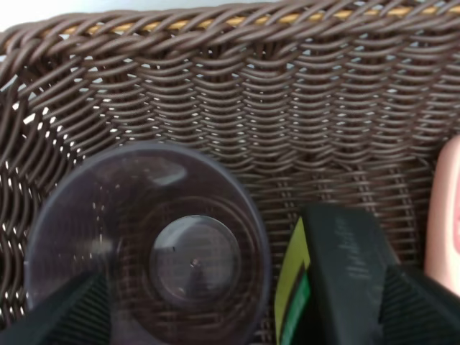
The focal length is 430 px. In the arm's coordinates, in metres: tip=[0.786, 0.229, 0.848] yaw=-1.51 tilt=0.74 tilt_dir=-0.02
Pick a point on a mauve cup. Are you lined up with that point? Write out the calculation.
Mauve cup: pixel (205, 271)
Spot straight below the gripper: (224, 301)
Error right in the image: about -0.010 m
Error up in the image: about 0.015 m
Image right, in the arm's axes = (cos(yaw), sin(yaw)) = (cos(-1.51), sin(-1.51)) = (0.061, -0.998)
Image up, in the arm's axes = (-sin(yaw), cos(yaw)) = (0.998, 0.061)
Move = error right * image right + error up * image up = -0.010 * (0.061, -0.998) + 0.015 * (0.998, 0.061) = (0.014, 0.011) m
New position = tip + move = (0.786, 0.229) + (0.014, 0.011) = (0.800, 0.240) m
Distance to move = sqrt(0.014^2 + 0.011^2) = 0.018 m
Lined up (within 0.02 m)? 0.018 < 0.02, so yes
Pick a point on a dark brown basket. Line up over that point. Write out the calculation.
Dark brown basket: pixel (325, 100)
Spot straight below the gripper: (224, 301)
Error right in the image: about 0.043 m
Error up in the image: about 0.085 m
Image right, in the arm's axes = (cos(yaw), sin(yaw)) = (cos(-1.51), sin(-1.51)) = (0.061, -0.998)
Image up, in the arm's axes = (-sin(yaw), cos(yaw)) = (0.998, 0.061)
Move = error right * image right + error up * image up = 0.043 * (0.061, -0.998) + 0.085 * (0.998, 0.061) = (0.087, -0.038) m
New position = tip + move = (0.786, 0.229) + (0.087, -0.038) = (0.873, 0.191) m
Distance to move = sqrt(0.087^2 + (-0.038)^2) = 0.095 m
Lined up to begin with (within 0.02 m)? 0.095 >= 0.02, so no
